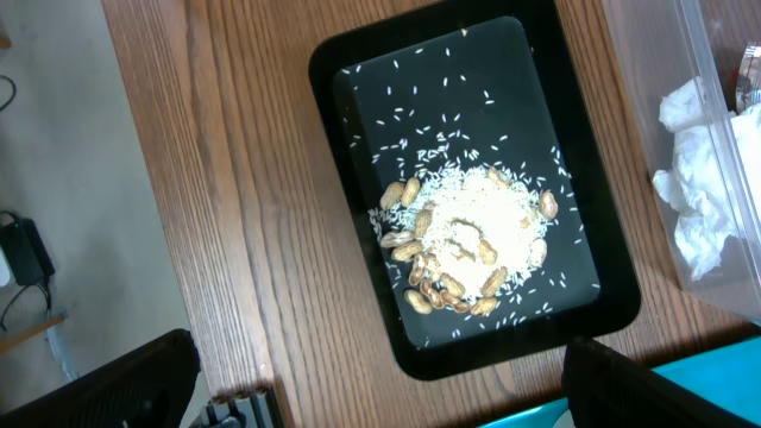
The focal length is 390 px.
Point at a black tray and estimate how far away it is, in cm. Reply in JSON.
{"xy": [527, 77], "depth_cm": 31.5}
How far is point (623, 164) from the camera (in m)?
0.316
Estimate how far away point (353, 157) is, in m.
0.327
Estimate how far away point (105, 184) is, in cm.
118.7
